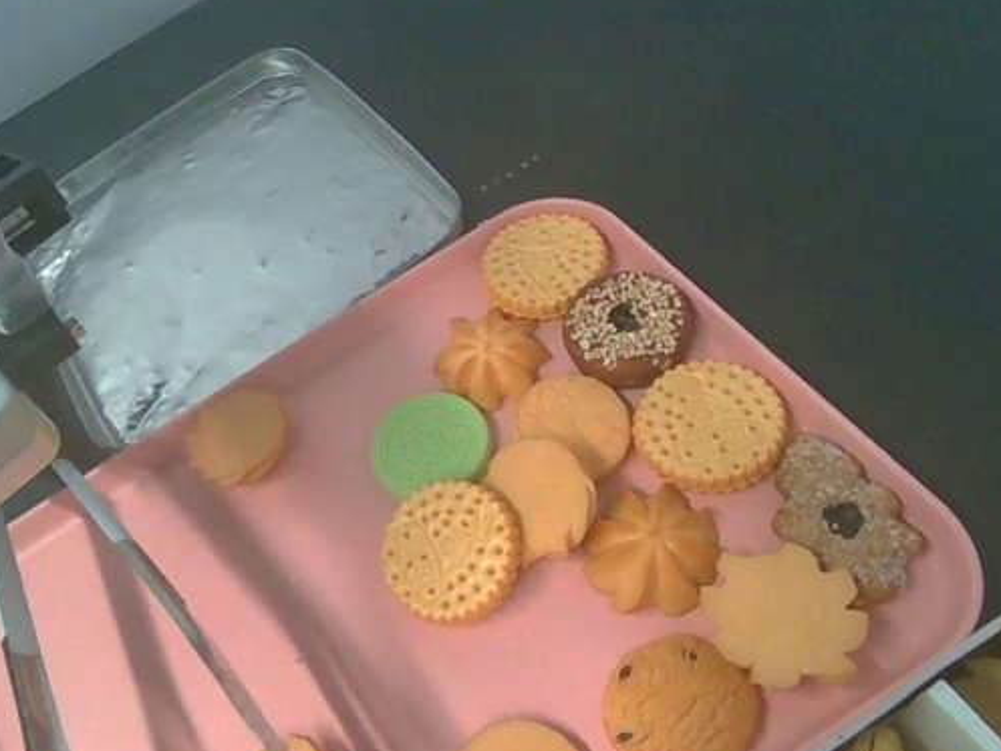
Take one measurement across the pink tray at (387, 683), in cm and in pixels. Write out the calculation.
Actual size ≈ 19.9 cm
Opposite edges: (283, 726), (813, 391)
Size in pixels = √((813 − 283)² + (726 − 391)²) = 627 px
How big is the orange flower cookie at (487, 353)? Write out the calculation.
Actual size ≈ 3.6 cm
Opposite edges: (452, 335), (534, 378)
Size in pixels = √((534 − 452)² + (378 − 335)²) = 93 px
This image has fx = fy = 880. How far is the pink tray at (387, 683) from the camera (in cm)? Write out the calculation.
Distance = focal length × actual size / size in pixels = 880 × 19.9 / 627 = 27.9 cm
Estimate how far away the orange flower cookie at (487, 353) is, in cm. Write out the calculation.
Distance = focal length × actual size / size in pixels = 880 × 3.6 / 93 = 34.1 cm
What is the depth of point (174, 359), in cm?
36.8
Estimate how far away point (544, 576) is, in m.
0.28
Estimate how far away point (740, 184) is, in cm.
33.7
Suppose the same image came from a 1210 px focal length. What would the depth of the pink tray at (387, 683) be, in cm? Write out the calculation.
Distance = focal length × actual size / size in pixels = 1210 × 19.9 / 627 = 38.4 cm
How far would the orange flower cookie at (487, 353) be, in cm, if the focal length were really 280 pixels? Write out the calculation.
Distance = focal length × actual size / size in pixels = 280 × 3.6 / 93 = 10.8 cm
